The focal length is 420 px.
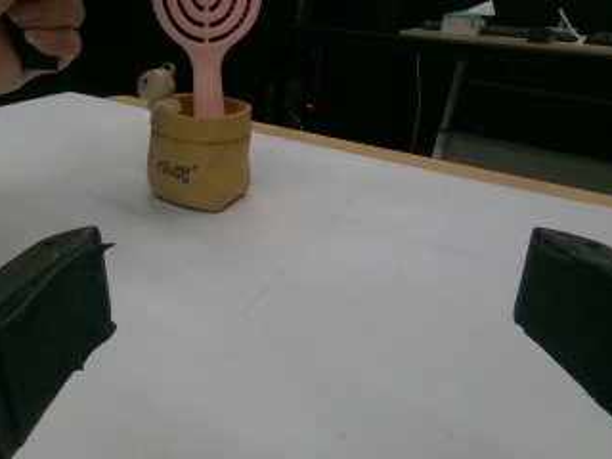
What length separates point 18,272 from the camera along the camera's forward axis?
65 mm

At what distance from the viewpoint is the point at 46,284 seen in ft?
0.21

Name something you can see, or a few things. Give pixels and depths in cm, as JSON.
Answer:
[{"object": "pot", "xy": [199, 152], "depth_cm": 30.1}, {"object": "brush", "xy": [205, 37], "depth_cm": 28.0}]

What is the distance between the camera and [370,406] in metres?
0.18

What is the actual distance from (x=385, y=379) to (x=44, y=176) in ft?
1.12

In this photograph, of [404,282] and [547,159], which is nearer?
[404,282]

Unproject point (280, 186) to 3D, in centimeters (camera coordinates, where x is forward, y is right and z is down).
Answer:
(38.0, -2.4, -3.9)

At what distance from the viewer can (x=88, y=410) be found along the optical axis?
0.553 ft

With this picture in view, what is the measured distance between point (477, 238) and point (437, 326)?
114mm

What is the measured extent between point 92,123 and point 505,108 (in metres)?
1.49

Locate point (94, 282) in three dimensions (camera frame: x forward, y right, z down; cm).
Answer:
(8.0, -4.2, 1.1)

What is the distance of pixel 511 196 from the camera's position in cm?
39.7

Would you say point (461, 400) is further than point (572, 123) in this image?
No

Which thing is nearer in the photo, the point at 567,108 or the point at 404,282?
the point at 404,282

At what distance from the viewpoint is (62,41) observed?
0.23m

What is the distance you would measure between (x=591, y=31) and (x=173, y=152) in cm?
184.4

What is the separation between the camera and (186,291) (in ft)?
0.79

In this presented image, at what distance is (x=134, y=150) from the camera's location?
434 millimetres
